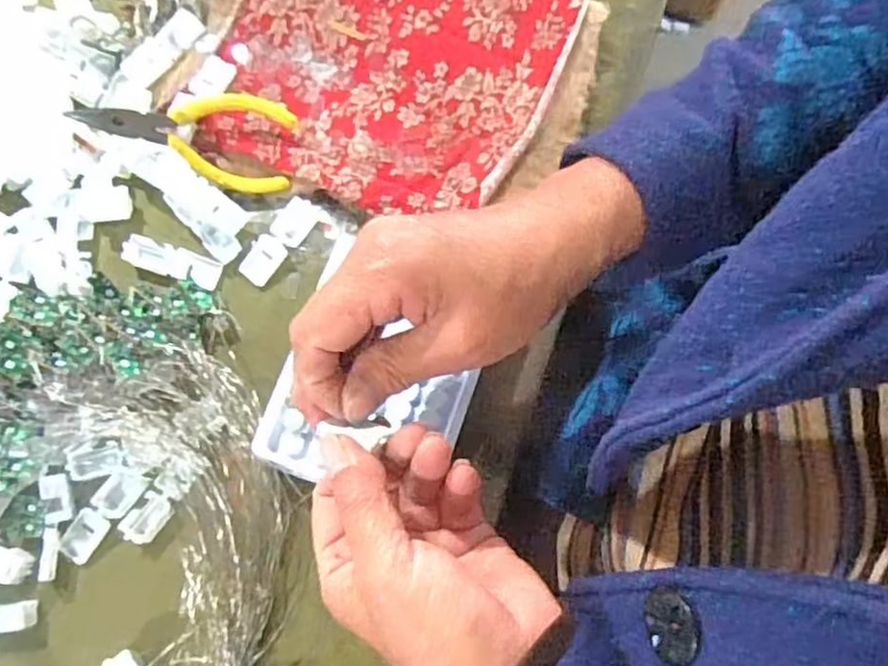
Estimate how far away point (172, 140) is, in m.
0.389
